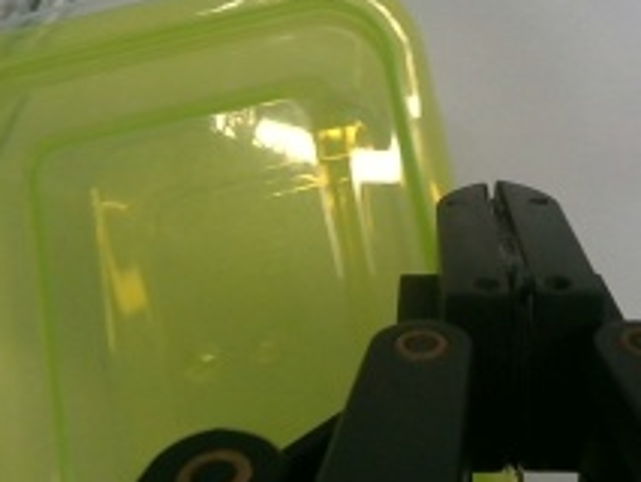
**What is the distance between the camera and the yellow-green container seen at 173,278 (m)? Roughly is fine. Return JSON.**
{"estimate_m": 0.19}

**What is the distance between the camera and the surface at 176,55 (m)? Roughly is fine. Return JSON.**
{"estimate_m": 0.19}

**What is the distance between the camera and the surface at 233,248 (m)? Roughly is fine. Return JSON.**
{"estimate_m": 0.18}

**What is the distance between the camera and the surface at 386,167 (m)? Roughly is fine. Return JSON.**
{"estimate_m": 0.18}

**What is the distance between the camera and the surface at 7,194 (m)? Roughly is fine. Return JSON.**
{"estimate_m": 0.20}

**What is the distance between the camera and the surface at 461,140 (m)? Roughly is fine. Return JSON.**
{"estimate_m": 0.18}

